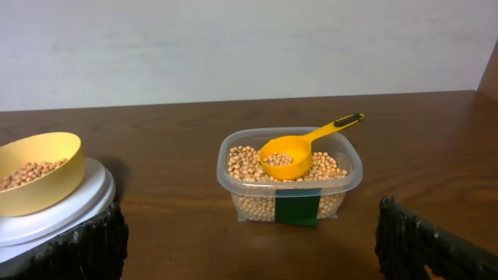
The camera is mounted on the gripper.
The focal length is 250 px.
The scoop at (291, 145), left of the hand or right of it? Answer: right
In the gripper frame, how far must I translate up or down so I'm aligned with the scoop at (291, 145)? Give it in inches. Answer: down by 2.6 inches
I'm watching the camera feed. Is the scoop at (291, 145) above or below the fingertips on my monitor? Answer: above
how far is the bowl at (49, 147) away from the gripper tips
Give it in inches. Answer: 13.9 inches
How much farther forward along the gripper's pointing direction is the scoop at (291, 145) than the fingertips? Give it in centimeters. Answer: 20.8 centimeters
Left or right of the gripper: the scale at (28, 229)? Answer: left
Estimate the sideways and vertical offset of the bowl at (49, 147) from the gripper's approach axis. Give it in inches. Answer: left by 10.4 inches and down by 3.0 inches
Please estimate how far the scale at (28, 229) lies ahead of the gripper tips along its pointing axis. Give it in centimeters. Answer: 12.6 centimeters
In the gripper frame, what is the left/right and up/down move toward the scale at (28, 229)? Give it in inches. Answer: left by 9.1 inches and down by 4.9 inches
